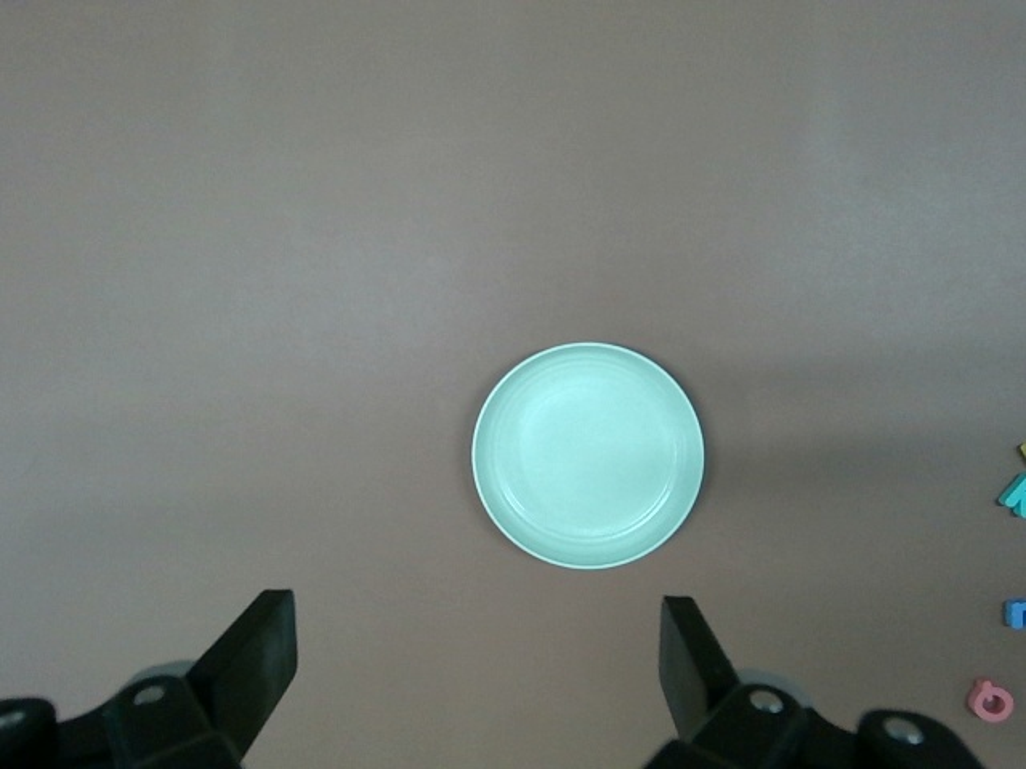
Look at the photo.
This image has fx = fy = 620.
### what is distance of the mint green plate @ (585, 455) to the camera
Looks like 56.0 centimeters.

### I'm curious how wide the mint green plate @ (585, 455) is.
20.0 centimeters

